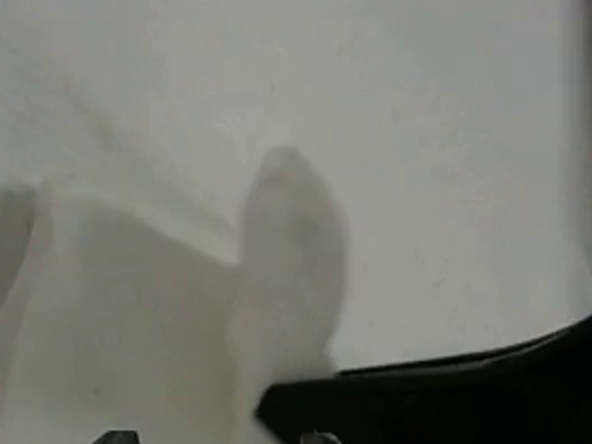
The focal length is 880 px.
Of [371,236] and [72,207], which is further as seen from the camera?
[371,236]

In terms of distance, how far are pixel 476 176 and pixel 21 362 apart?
36.4 cm

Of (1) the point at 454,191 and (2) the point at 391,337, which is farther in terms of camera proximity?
(1) the point at 454,191

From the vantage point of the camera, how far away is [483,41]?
0.613 metres

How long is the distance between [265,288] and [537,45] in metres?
0.386

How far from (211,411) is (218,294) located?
0.049 meters

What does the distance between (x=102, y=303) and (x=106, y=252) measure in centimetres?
2.0

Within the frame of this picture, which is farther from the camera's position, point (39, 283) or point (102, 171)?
point (102, 171)

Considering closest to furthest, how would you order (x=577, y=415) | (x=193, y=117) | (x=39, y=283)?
(x=577, y=415) < (x=39, y=283) < (x=193, y=117)

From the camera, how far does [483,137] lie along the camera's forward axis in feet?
1.932

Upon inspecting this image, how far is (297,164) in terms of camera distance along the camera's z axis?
16.69 inches

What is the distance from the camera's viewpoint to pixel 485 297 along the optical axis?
1.837 ft

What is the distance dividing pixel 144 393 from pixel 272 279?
0.093m

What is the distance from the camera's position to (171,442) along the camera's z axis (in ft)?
1.079

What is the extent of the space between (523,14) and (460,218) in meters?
0.203

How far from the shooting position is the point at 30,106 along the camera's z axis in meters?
0.306

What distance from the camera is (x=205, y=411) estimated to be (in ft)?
1.137

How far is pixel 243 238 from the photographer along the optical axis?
0.384 meters

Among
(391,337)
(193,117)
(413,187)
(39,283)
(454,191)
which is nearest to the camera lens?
(39,283)

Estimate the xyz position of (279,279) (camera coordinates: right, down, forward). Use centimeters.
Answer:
(-0.8, 2.7, 39.8)

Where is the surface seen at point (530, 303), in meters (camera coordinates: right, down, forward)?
(0.161, 0.058, 0.613)

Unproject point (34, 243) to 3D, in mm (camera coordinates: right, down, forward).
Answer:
(-89, 7, 297)

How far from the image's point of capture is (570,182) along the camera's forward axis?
2.311 ft
